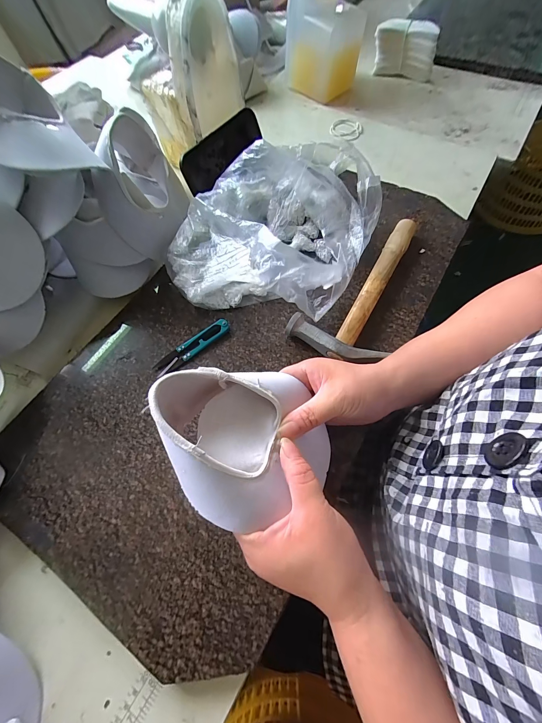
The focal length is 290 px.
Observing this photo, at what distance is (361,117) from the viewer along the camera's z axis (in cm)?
60.3

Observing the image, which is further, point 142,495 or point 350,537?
point 142,495

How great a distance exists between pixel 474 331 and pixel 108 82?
1.087 m

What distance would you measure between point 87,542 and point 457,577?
0.304 m

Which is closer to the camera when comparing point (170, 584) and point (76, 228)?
point (170, 584)

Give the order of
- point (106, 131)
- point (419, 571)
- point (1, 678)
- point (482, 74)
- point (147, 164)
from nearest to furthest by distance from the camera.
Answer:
point (419, 571) → point (1, 678) → point (106, 131) → point (147, 164) → point (482, 74)

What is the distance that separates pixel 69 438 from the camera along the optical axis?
0.318 meters

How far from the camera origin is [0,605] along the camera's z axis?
26.9cm

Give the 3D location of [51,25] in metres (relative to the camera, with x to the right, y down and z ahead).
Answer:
(-1.066, -1.632, 1.421)

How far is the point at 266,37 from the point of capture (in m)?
0.777

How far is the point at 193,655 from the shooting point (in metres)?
0.239

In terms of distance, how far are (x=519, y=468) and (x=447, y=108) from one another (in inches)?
32.46

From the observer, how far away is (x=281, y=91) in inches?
25.47

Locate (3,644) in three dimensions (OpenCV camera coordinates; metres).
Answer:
(-0.228, 0.241, 0.249)

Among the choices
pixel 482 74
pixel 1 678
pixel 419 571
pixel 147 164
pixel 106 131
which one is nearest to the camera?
pixel 419 571

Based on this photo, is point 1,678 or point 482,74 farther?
point 482,74

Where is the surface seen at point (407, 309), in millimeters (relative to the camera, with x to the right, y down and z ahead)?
(173, -65, 369)

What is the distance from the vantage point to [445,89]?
0.691 m

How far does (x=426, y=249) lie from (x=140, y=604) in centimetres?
52.0

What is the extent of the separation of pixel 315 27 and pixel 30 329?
2.360 ft

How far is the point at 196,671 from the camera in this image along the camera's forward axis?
0.234 metres

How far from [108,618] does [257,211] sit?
47.0cm

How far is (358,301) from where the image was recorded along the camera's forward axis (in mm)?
353
